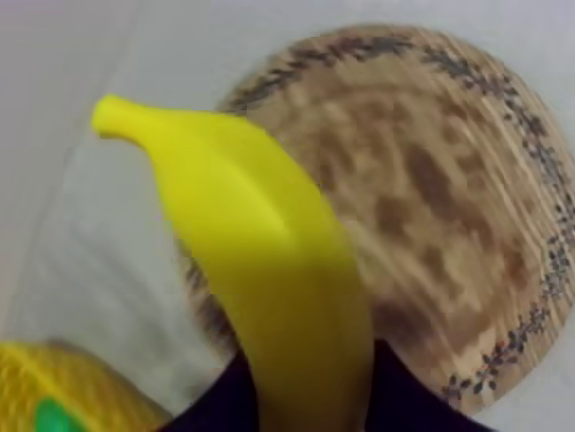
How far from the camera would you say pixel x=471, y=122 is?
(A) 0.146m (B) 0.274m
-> (B)
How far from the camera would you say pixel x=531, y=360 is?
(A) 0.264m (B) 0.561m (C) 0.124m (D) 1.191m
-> (A)
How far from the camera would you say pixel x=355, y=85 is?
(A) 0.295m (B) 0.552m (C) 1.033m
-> (A)
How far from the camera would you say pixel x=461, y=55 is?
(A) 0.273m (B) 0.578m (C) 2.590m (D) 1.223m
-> (A)
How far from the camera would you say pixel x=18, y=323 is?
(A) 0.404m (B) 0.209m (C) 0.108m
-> (A)
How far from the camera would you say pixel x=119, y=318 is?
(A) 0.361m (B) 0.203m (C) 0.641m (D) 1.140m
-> (A)
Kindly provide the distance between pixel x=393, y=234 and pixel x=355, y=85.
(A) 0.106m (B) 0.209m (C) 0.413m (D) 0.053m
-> (A)
